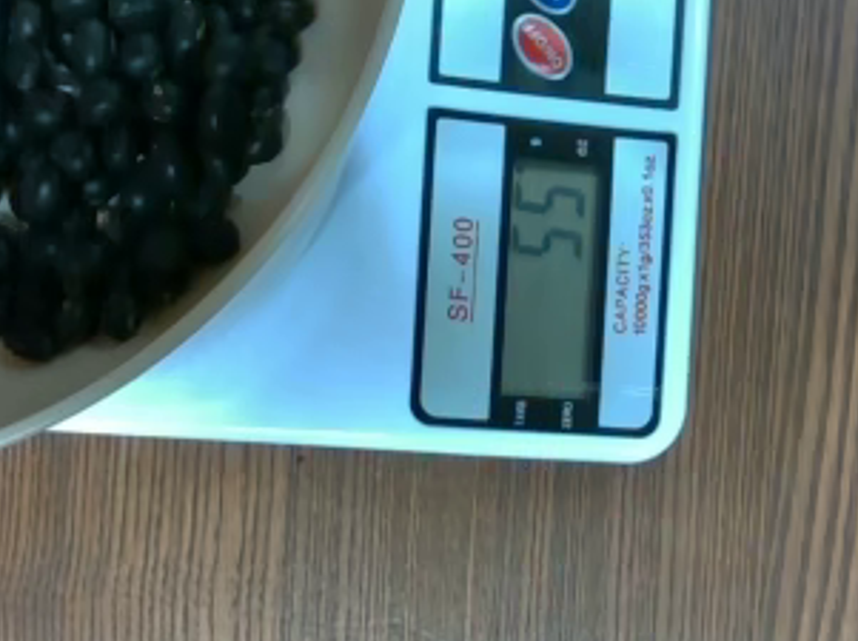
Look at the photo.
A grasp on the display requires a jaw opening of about 2 centimeters.
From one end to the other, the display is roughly 5 centimeters.
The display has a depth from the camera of 20 centimeters.
